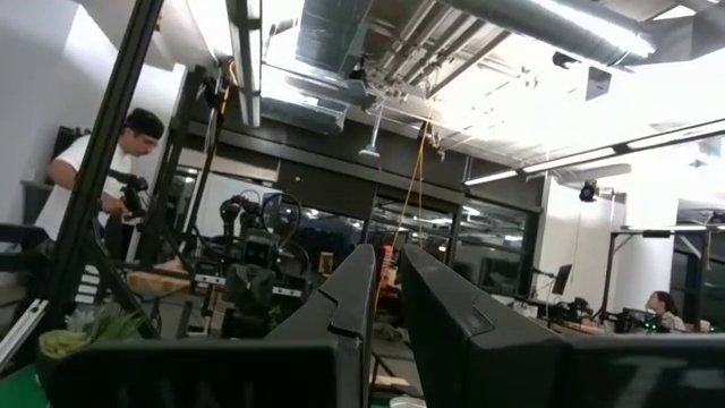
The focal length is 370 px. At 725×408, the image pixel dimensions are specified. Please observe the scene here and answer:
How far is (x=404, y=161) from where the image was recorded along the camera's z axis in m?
4.802

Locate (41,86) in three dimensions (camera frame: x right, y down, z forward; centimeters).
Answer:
(-214.5, -76.9, 246.5)

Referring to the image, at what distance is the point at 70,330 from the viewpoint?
584 mm

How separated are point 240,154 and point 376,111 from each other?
1742mm

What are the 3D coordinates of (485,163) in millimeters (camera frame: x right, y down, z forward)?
(1669, -500, 4935)

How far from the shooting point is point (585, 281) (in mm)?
3959

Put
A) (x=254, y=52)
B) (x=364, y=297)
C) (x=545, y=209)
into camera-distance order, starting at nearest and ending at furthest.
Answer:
(x=364, y=297), (x=254, y=52), (x=545, y=209)

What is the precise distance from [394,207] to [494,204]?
1.330m

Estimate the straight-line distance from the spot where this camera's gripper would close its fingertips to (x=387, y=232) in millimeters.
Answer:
4559

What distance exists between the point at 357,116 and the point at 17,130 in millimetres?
3278

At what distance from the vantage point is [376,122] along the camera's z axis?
4.723 meters

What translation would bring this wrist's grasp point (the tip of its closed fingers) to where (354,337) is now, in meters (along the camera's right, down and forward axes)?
(-0.012, 0.003, -0.050)

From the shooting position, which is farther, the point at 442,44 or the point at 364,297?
the point at 442,44

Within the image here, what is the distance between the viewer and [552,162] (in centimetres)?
431.5

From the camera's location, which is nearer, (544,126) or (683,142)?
(683,142)

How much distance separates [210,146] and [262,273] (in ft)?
10.975

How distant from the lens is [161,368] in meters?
0.035

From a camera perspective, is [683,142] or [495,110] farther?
[495,110]

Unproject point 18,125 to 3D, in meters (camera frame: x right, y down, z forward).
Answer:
(-2.176, -0.483, 2.335)

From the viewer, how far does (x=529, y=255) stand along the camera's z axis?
187.05 inches

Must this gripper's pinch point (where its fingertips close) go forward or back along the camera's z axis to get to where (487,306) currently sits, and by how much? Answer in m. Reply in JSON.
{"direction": "back", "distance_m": 0.041}

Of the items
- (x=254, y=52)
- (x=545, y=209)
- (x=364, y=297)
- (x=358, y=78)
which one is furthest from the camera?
(x=545, y=209)

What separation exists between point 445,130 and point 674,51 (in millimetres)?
2493

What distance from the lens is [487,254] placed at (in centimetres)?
472.0

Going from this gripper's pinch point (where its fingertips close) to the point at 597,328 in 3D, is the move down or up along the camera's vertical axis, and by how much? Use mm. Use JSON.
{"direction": "down", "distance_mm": 1107}

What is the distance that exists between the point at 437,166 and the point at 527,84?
5.457 ft

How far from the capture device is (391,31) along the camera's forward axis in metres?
3.170
